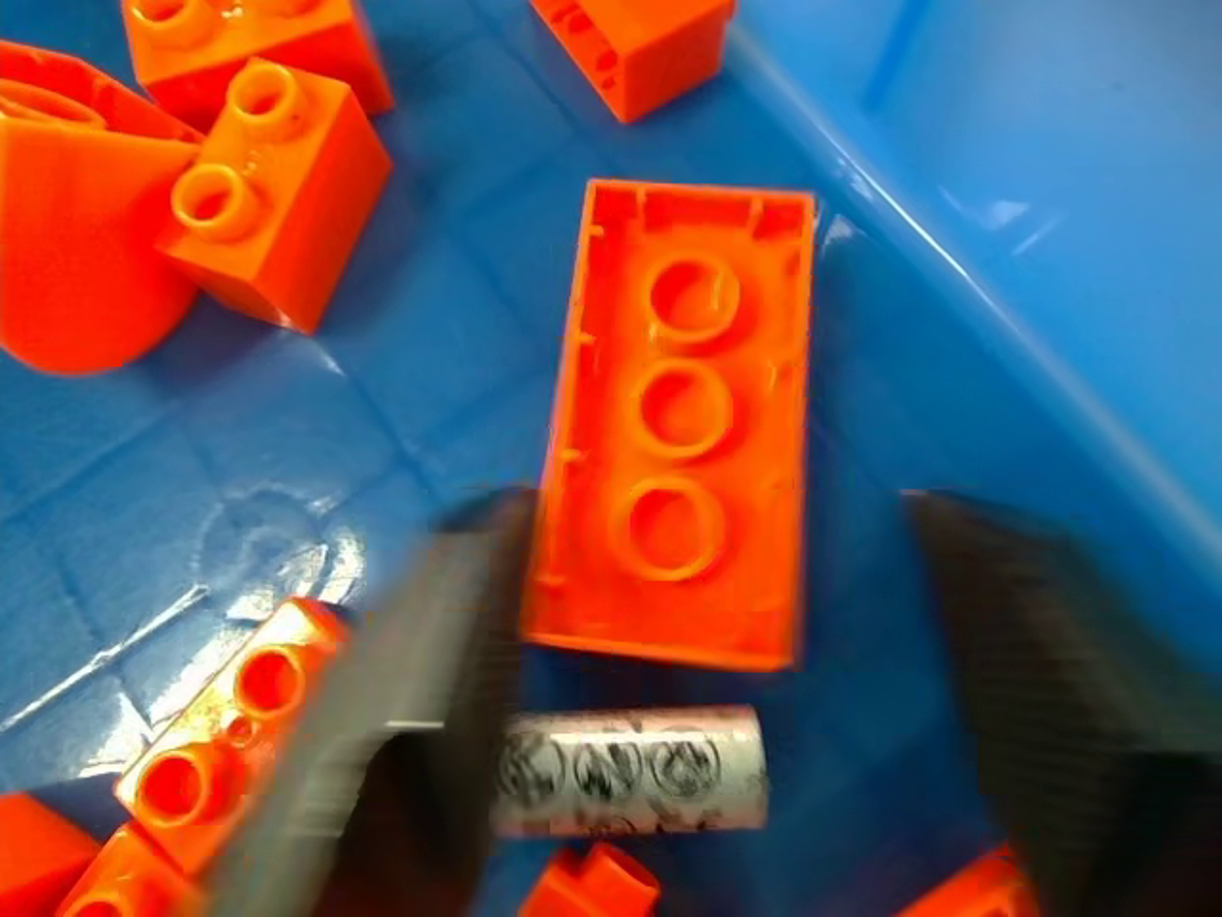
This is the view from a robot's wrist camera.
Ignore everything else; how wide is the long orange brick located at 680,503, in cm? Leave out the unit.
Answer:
3.2
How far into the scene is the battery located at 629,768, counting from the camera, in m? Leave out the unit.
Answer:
0.089
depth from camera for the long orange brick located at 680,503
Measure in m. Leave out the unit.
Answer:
0.095
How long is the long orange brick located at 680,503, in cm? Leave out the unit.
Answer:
6.4
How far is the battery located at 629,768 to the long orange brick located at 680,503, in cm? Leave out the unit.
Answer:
3.2
